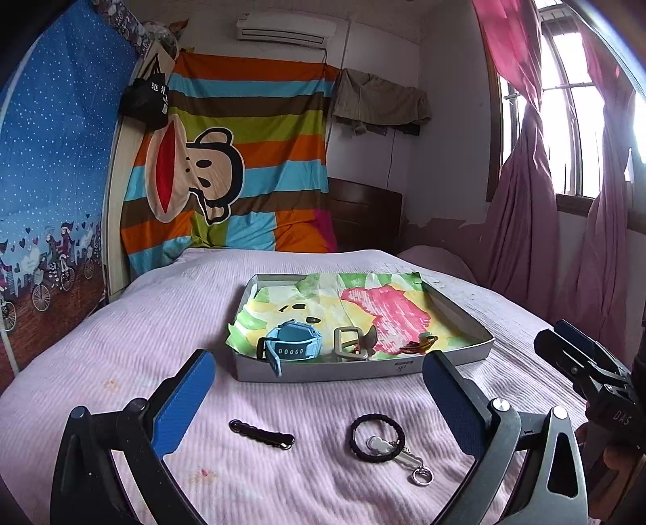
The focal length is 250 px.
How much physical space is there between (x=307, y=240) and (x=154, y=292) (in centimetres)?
110.2

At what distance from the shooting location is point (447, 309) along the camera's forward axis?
0.41 metres

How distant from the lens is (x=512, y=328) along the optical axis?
334 millimetres

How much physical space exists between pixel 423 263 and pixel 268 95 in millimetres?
1516

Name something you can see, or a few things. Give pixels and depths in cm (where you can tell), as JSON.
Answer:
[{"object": "black band", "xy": [377, 437]}, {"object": "dark strip", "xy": [260, 433], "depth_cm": 17.8}, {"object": "bed", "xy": [162, 322], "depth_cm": 24.9}, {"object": "clip", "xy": [350, 343], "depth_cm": 27.5}, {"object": "blue watch", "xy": [293, 341]}, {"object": "tray", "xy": [363, 370], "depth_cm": 24.7}]

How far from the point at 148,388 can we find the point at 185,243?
1174 millimetres

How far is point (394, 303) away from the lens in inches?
17.38

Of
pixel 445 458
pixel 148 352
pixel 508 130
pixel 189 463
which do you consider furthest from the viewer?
pixel 508 130

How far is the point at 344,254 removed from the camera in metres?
0.68

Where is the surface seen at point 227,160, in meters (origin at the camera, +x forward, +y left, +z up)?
(1.370, 0.580, 0.767)

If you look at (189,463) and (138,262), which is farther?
(138,262)

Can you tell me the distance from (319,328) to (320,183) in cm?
143.0

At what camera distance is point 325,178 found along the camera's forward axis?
161.5cm

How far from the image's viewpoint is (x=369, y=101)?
148.6cm

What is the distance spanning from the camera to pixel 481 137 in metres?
1.02

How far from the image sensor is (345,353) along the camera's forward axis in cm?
25.2

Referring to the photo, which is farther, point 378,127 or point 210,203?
point 378,127

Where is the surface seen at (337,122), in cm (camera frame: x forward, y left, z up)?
(159.2, -13.8, 120.1)
